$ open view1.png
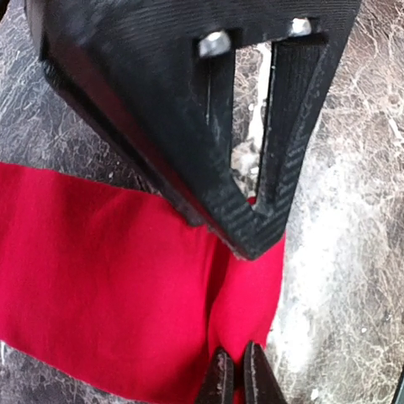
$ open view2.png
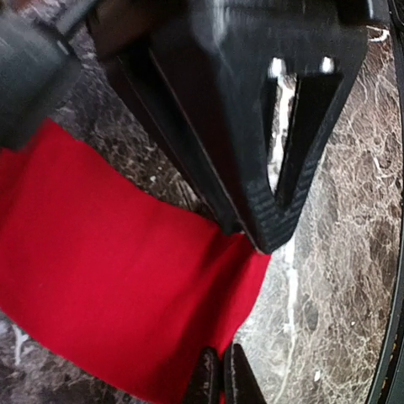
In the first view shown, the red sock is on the left.
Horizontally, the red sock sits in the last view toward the left.
